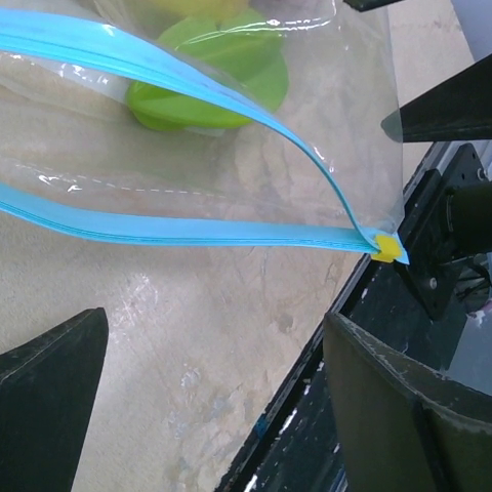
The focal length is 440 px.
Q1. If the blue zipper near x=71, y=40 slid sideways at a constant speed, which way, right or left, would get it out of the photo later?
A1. Right.

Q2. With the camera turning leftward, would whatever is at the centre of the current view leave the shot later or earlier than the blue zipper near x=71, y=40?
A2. Earlier.

